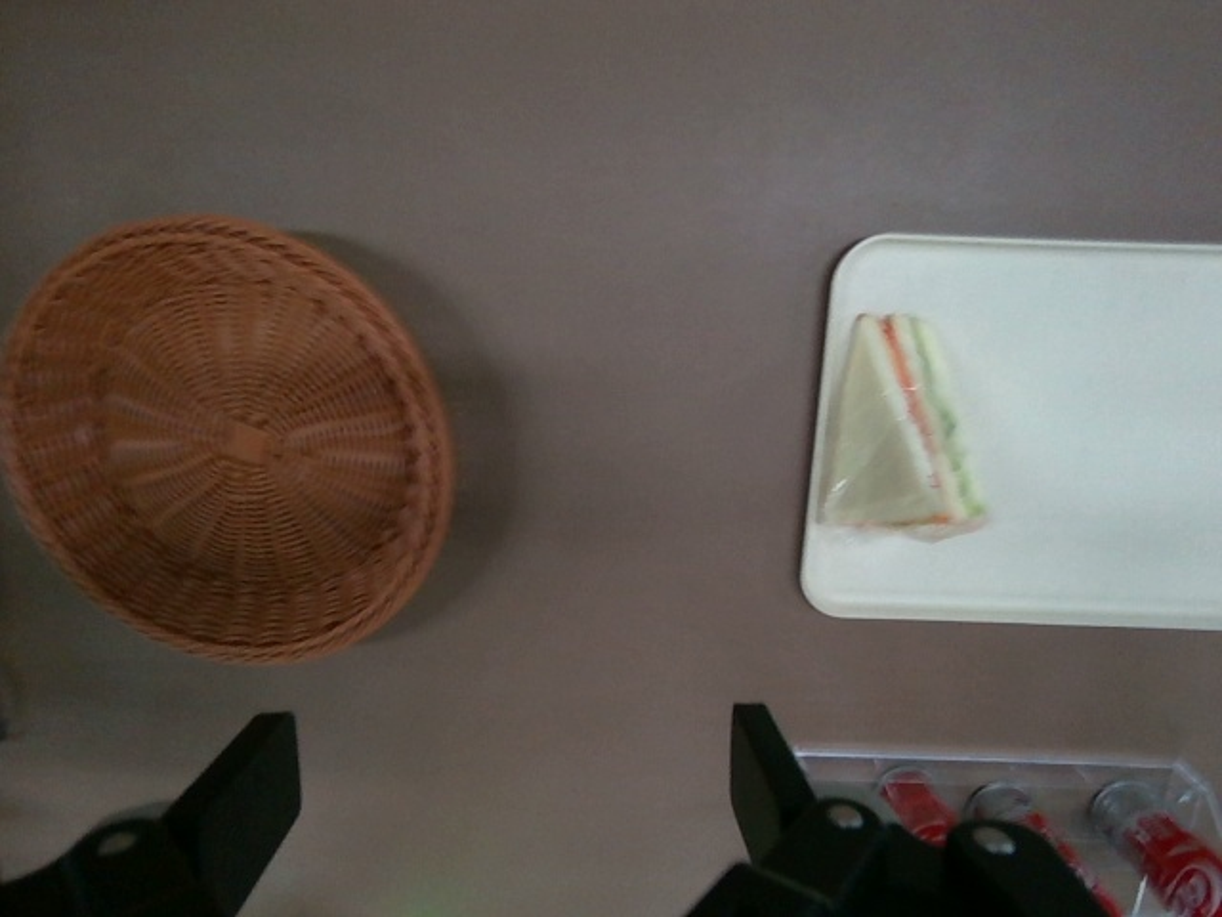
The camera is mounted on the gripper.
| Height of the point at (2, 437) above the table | 0.06 metres. |
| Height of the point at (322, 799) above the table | 0.00 metres. |
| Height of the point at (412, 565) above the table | 0.05 metres. |
